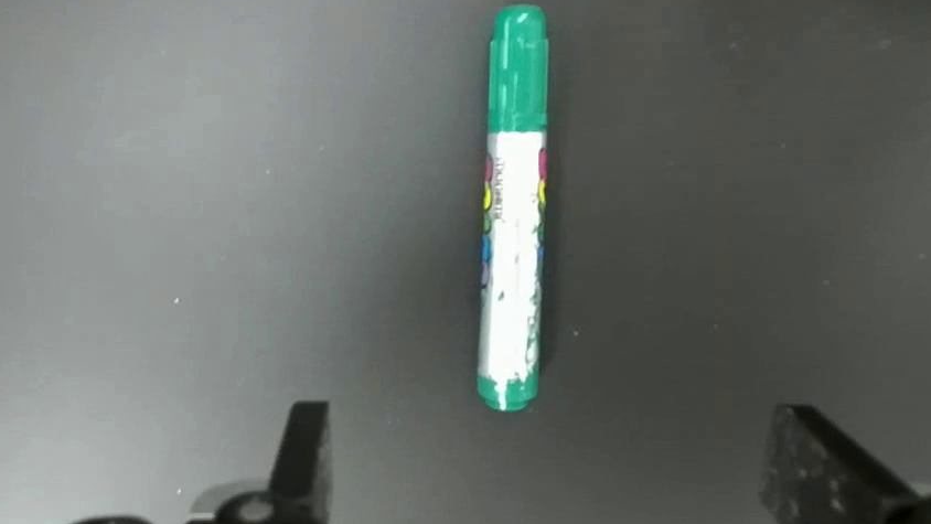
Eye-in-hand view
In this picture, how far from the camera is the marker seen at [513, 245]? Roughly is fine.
Close to 24cm.
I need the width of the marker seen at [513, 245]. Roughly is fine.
Probably around 2cm.
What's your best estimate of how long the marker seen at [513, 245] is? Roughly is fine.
around 12cm
